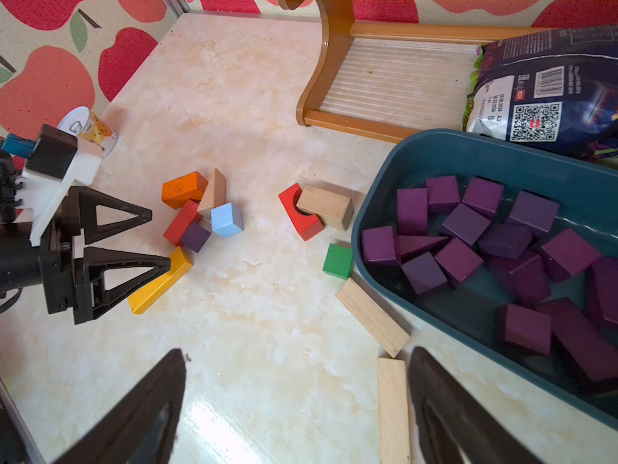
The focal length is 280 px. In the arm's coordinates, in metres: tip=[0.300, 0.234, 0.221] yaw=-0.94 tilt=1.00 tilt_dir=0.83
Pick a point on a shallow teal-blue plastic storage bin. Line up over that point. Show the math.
Shallow teal-blue plastic storage bin: at (475, 150)
Spot straight below the gripper: (358, 368)
Gap right in the picture ≈ 0.135 m
Gap up in the picture ≈ 0.171 m
Picture right, in the arm's axes = (cos(yaw), sin(yaw)) = (cos(-0.94), sin(-0.94)) = (0.590, -0.808)
Picture up, in the arm's axes = (-sin(yaw), cos(yaw)) = (0.808, 0.590)
Move = gap right × picture right + gap up × picture up = 0.135 × (0.590, -0.808) + 0.171 × (0.808, 0.590) = (0.218, -0.008) m
Target = tip + move = (0.300, 0.234) + (0.218, -0.008) = (0.518, 0.226) m
Distance to move = √(0.218² + (-0.008)²) = 0.218 m
Lined up before moving (within 0.02 m)? 0.218 ≥ 0.02, so no
